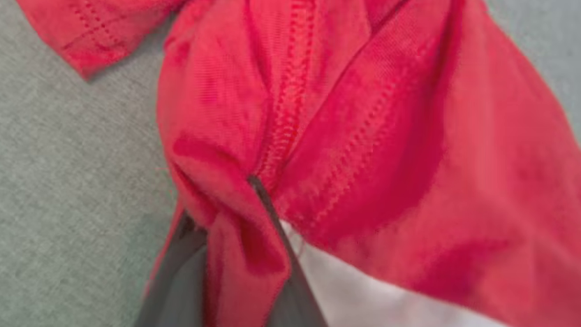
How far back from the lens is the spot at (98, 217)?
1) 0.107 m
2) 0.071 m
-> 1) 0.107 m
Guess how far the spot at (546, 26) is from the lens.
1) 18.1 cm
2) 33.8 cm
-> 1) 18.1 cm
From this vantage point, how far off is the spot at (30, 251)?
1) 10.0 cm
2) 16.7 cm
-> 1) 10.0 cm
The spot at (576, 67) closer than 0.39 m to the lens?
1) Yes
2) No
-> 1) Yes
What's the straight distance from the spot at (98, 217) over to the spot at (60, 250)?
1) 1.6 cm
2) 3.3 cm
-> 1) 1.6 cm
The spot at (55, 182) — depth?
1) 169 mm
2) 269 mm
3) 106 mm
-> 3) 106 mm
